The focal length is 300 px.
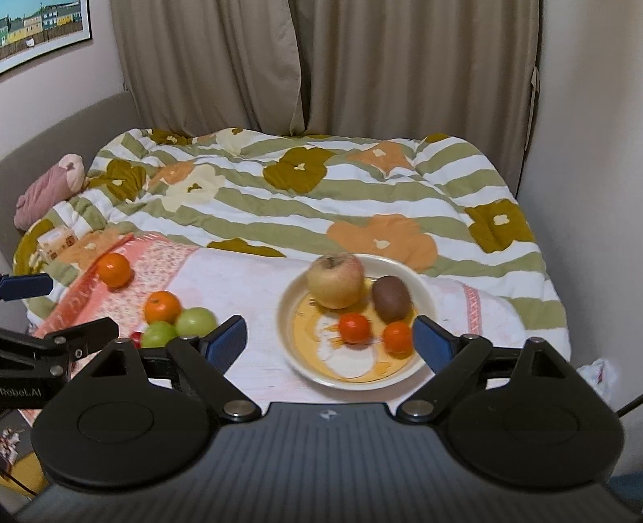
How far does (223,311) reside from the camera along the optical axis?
40.7 centimetres

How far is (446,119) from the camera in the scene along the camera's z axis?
3.918 feet

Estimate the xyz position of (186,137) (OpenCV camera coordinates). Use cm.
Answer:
(-79.1, -71.0, 153.6)

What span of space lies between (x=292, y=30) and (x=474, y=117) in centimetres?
88.7

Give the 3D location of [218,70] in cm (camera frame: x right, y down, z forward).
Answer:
(-50.6, -91.9, 120.2)

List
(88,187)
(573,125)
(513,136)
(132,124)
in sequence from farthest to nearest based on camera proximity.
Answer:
1. (132,124)
2. (513,136)
3. (88,187)
4. (573,125)

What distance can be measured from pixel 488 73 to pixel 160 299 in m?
1.42

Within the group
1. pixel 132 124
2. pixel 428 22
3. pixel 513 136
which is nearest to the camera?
pixel 428 22

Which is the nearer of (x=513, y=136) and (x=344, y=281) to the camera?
(x=344, y=281)

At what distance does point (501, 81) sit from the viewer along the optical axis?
38.41 inches

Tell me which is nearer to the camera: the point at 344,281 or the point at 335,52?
the point at 344,281

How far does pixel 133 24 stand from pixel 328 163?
57.98 inches

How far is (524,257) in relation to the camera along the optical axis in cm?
62.3

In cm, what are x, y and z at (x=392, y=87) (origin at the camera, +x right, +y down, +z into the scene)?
(31.4, -76.3, 115.6)

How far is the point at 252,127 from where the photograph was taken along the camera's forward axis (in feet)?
4.57

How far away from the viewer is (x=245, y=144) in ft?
4.20

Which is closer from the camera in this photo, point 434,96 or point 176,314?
point 176,314

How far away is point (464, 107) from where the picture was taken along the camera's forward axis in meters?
1.14

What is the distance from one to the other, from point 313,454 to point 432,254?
722 mm

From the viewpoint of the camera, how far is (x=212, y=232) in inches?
34.32

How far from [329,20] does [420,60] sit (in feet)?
1.39

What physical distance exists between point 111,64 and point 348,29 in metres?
1.40

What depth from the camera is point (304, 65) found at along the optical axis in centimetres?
111.4
